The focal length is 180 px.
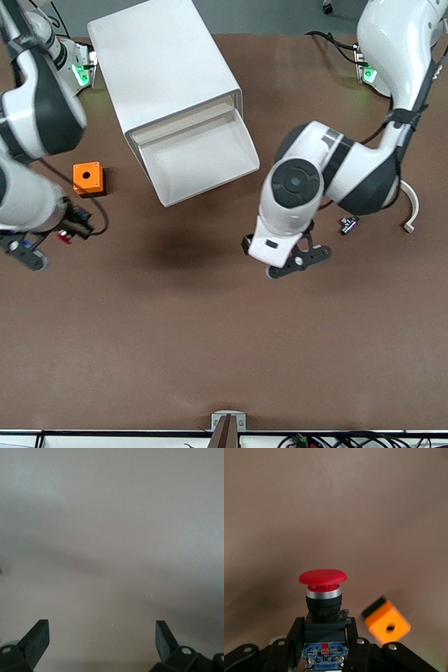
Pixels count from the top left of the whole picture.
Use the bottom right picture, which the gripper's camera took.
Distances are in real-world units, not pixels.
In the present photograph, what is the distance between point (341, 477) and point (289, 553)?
7.56 inches

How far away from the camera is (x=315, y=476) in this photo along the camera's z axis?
35.7 centimetres

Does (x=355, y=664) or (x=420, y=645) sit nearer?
(x=355, y=664)

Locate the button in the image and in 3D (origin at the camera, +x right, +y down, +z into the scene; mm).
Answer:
(322, 597), at (-10, 28, 134)

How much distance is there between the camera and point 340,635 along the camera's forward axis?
13.6 centimetres

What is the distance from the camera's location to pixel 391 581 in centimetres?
44.5

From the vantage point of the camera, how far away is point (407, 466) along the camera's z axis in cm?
37.7

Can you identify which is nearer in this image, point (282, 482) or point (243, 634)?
point (282, 482)

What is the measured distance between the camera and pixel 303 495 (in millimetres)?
363

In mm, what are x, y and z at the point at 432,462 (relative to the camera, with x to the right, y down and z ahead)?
(206, -209, 382)

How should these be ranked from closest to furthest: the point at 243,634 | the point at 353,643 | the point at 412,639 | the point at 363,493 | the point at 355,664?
the point at 355,664 < the point at 353,643 < the point at 363,493 < the point at 243,634 < the point at 412,639

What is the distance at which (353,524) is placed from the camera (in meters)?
0.393

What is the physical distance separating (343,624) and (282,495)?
0.996 ft

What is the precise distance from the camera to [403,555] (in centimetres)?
43.1

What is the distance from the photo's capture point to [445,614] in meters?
0.499

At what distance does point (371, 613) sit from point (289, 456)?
380 mm

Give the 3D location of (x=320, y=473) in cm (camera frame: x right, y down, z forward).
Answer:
(-3.0, -17.2, 35.6)

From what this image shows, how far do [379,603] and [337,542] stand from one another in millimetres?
182
